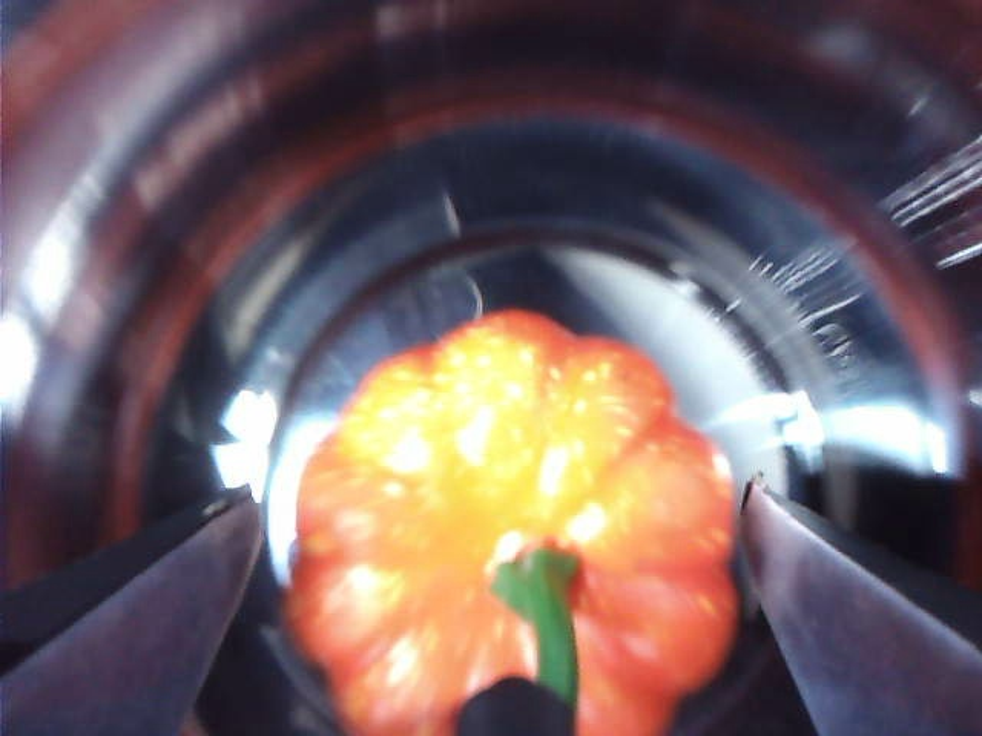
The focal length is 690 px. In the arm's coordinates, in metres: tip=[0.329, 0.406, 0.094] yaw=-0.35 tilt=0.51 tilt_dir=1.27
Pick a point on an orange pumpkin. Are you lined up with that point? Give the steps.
Orange pumpkin: at (459, 459)
Spot straight below the gripper: (502, 499)
Offset right in the picture ≈ -0.007 m
Offset up in the picture ≈ 0.007 m
Picture right, in the arm's axes = (cos(yaw), sin(yaw)) = (cos(-0.35), sin(-0.35)) = (0.939, -0.343)
Picture up, in the arm's axes = (-sin(yaw), cos(yaw)) = (0.343, 0.939)
Move = offset right · picture right + offset up · picture up = -0.007 · (0.939, -0.343) + 0.007 · (0.343, 0.939) = (-0.004, 0.009) m
New position = tip + move = (0.329, 0.406) + (-0.004, 0.009) = (0.325, 0.415) m
Length of the move = √((-0.004)² + 0.009²) = 0.010 m
Lined up (within 0.02 m)? 0.010 < 0.02, so yes
